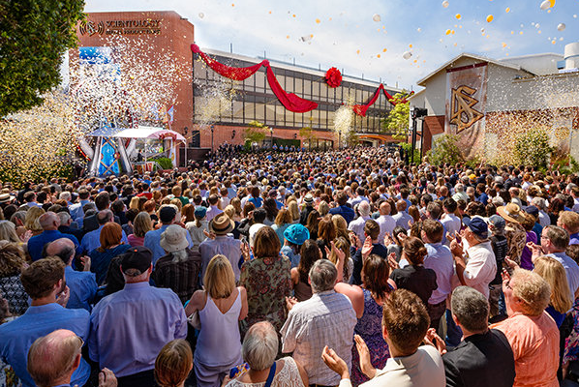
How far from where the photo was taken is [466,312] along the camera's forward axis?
193 centimetres

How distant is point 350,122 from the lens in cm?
4560

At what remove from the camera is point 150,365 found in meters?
2.67

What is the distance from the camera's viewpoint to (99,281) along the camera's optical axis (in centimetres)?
410

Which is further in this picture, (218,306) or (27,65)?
(27,65)

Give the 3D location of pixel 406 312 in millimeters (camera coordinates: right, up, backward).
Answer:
(598, -597, -1713)

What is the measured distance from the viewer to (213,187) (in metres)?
7.69

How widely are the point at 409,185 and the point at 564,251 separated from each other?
7228 mm

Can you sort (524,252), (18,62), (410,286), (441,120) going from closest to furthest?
(410,286)
(524,252)
(18,62)
(441,120)

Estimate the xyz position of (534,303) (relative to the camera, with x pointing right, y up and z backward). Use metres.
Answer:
(1.58, -0.71, -2.07)

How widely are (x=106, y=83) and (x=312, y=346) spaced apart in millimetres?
25583

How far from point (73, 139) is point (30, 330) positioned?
1838cm

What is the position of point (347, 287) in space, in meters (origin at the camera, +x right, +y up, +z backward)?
(0.50, -0.78, -2.88)

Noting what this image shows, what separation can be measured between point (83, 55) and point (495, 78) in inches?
1109

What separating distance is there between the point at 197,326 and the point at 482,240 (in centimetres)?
295

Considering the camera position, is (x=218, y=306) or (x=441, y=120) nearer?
(x=218, y=306)

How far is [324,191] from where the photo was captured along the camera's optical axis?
7185 millimetres

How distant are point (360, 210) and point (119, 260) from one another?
3635 millimetres

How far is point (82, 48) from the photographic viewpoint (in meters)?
26.4

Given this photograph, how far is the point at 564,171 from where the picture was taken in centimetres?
1527

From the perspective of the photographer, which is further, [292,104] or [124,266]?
[292,104]

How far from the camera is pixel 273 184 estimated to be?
34.9 feet

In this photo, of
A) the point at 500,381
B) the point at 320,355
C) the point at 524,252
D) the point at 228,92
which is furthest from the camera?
the point at 228,92
